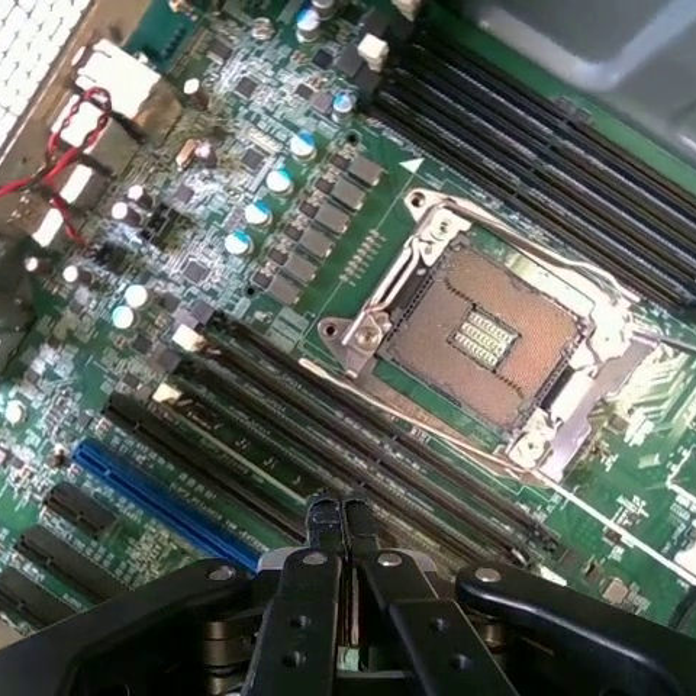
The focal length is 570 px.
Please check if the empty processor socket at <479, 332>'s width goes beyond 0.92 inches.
Yes.
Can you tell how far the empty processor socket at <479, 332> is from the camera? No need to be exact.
Roughly 0.20 metres.
